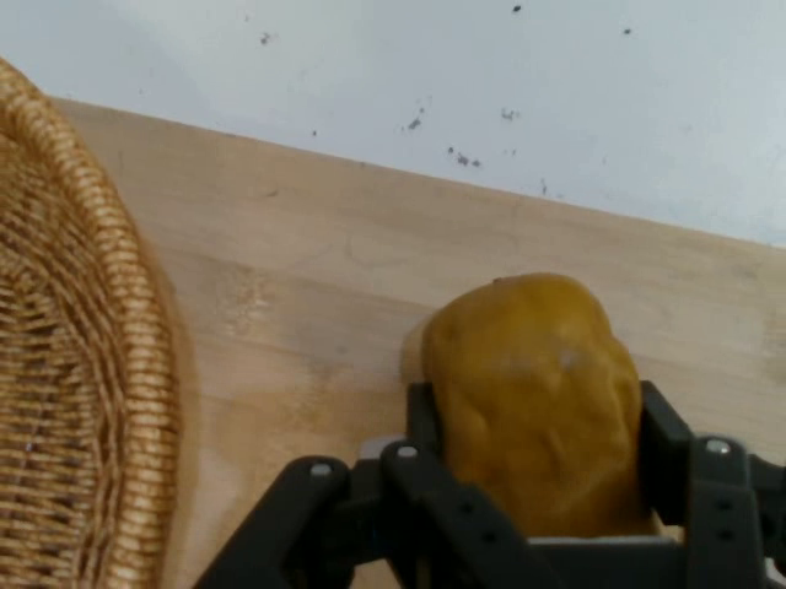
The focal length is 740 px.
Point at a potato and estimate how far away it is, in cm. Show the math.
Pixel: (532, 392)
Edges: (442, 420), (642, 397)
Apparent size = √((642 − 442)² + (420 − 397)²) = 201 px
True size ≈ 4.4 cm
Distance from the camera = focal length × true size / apparent size = 740 × 4.4 / 201 = 16.2 cm
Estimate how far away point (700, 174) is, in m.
0.270
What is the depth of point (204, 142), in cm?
26.1
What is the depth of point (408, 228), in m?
0.249
